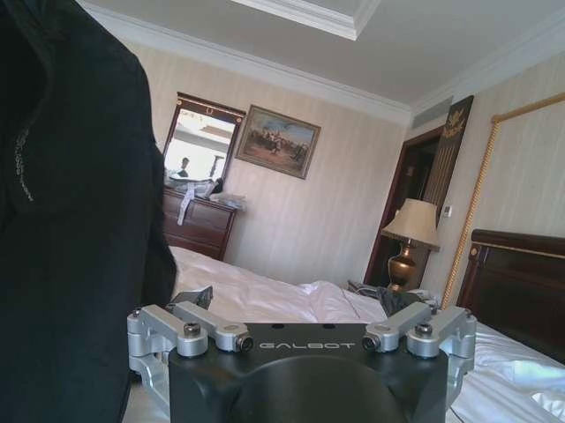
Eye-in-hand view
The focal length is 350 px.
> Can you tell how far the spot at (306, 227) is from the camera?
The camera is 388.7 centimeters from the spot at (306, 227).
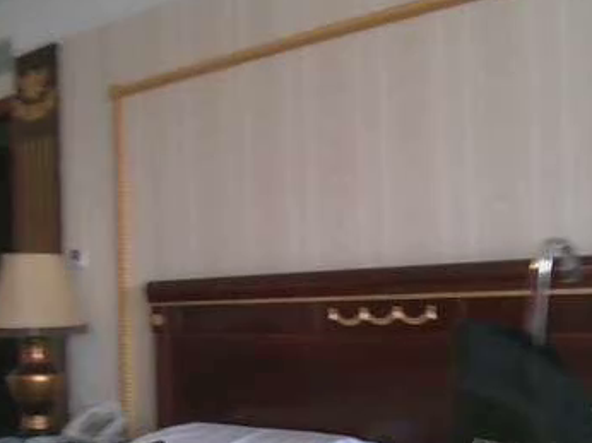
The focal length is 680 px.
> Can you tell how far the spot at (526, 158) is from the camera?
The camera is 191.3 centimeters from the spot at (526, 158).
